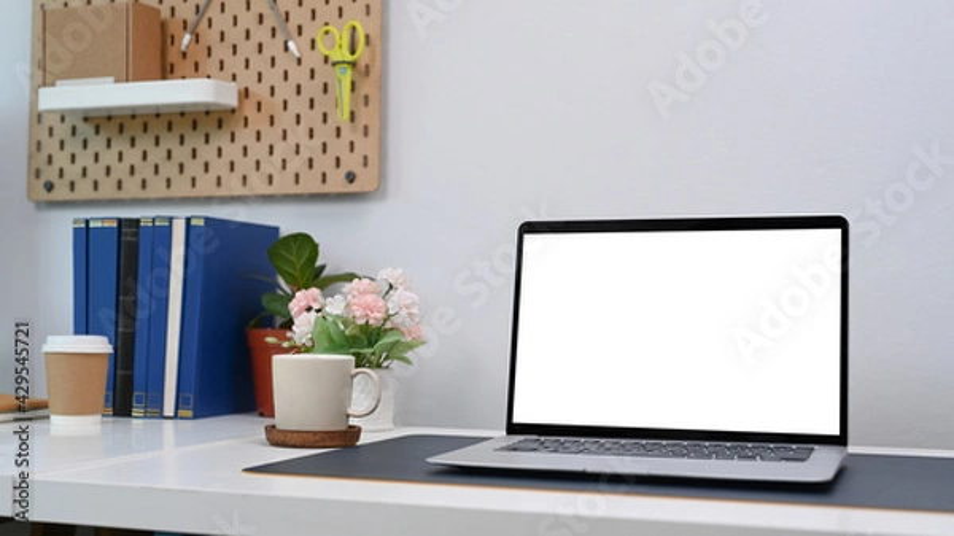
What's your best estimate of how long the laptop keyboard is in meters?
I'd say 0.28 meters.
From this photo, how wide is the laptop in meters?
Somewhere near 0.25 meters.
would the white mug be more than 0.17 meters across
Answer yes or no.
no
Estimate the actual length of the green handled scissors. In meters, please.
I make the green handled scissors about 0.11 meters.
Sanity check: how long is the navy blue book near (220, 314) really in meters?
0.23 meters.
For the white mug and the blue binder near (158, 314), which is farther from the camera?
The blue binder is the farther one.
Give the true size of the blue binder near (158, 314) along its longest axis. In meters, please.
I'd guess 0.23 meters.
